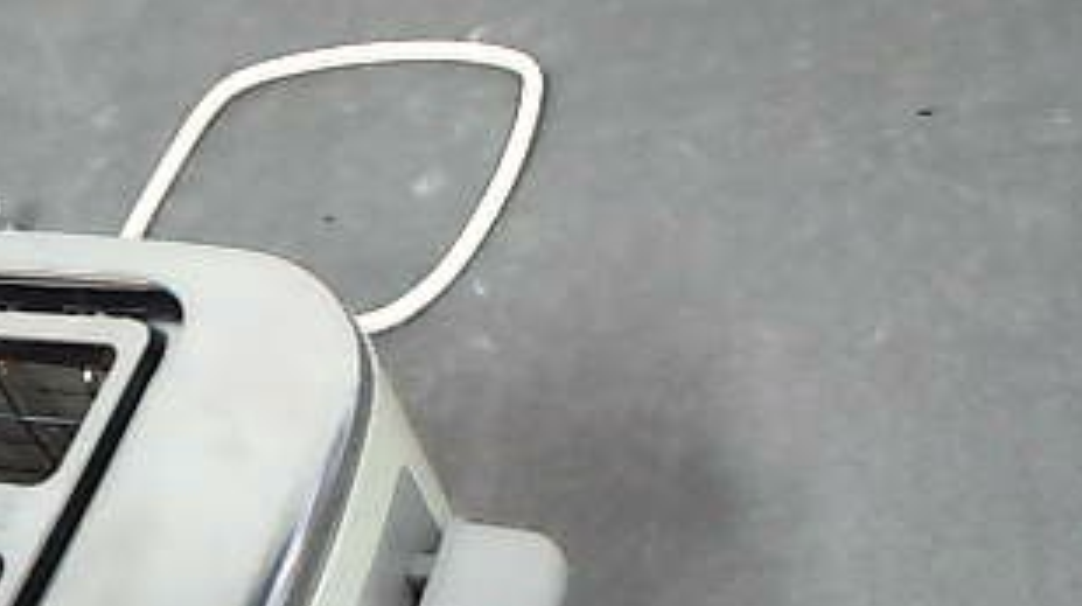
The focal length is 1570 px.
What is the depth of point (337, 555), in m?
0.296
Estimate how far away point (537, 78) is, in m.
0.612
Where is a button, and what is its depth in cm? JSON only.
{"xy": [491, 583], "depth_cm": 32.4}
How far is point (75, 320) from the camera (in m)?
0.330
